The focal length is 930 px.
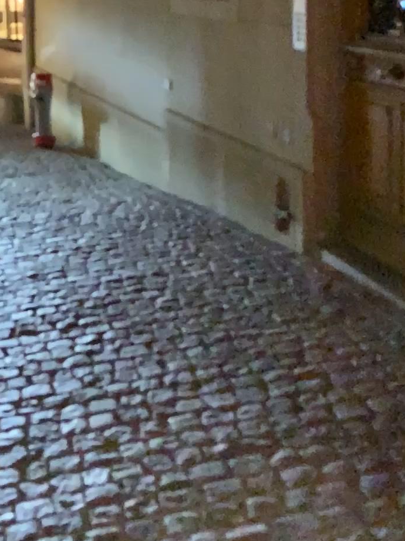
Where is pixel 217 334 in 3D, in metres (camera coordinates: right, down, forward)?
(0.06, 0.24, 3.64)

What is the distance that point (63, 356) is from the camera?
3.52 m

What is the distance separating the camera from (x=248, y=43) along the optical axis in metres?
4.89

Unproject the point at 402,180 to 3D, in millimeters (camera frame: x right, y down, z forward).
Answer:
(838, -383, 3975)

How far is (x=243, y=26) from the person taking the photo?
489 cm

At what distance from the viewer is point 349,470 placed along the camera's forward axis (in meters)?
2.59

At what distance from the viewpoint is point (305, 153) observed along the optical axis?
447cm

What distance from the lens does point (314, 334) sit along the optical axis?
3.59 meters

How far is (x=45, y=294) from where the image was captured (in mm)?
4244

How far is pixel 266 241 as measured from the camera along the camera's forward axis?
16.2 feet

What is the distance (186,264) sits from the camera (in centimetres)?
459
